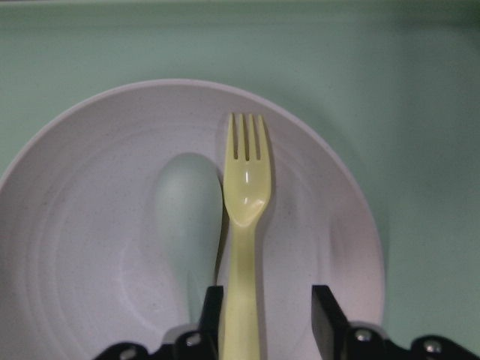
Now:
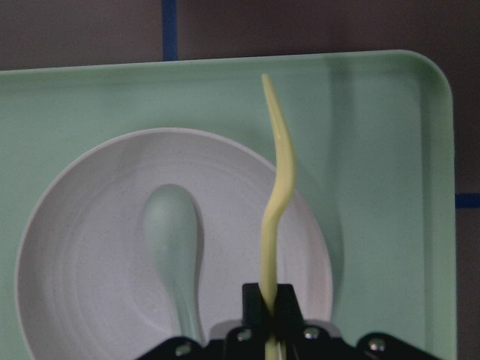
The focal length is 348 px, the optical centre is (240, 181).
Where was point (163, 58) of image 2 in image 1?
out of view
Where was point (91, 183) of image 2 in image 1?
[77, 150]
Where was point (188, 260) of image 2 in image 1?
[201, 251]
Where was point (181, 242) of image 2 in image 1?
[194, 228]
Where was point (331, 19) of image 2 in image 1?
out of view
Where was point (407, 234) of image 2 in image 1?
[466, 223]
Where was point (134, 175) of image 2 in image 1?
[133, 141]
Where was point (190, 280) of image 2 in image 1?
[202, 275]
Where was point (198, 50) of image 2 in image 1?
out of view
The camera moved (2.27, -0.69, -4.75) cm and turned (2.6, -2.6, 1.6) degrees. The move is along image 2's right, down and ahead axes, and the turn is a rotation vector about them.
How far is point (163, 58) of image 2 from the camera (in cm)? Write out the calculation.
Same point in image 1: out of view, so can't triangulate
Estimated depth ≈ 24.1 cm
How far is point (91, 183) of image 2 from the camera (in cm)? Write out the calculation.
Same point in image 1: (77, 150)
Lens distortion: small
Without the rotation = (77, 150) rotated by (-2.6, 2.6, -1.6) degrees = (96, 171)
Shift in y = 171 - 183 = -12 px
Pixels from centre = 171 - 181 = -10 px
Depth = (focal length × move down - pixels from centre × move ahead) / shift = (348 × (-0.69) - (-10) × (-4.75)) / (-12) = (-240.12 - 47.5) / (-12) = -287.62 / (-12) = 24.0 cm
